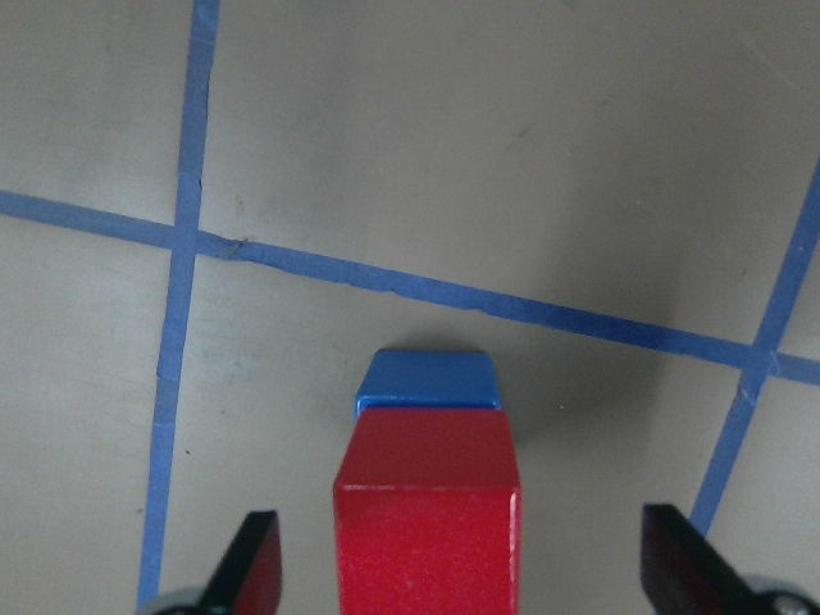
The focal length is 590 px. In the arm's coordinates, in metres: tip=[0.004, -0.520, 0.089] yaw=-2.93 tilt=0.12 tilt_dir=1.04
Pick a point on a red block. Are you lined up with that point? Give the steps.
Red block: pixel (428, 486)
Spot straight below the gripper: (457, 526)
Gap right in the image ≈ -0.008 m
Gap up in the image ≈ 0.012 m
Image right, in the arm's axes = (cos(yaw), sin(yaw)) = (cos(-2.93), sin(-2.93)) = (-0.978, -0.210)
Image up, in the arm's axes = (-sin(yaw), cos(yaw)) = (0.210, -0.978)
Move = gap right * image right + gap up * image up = -0.008 * (-0.978, -0.210) + 0.012 * (0.210, -0.978) = (0.010, -0.010) m
Goal = tip + move = (0.004, -0.520) + (0.010, -0.010) = (0.014, -0.530) m
Length of the move = sqrt(0.010^2 + (-0.010)^2) = 0.014 m
Lined up (within 0.02 m)? 0.014 < 0.02, so yes
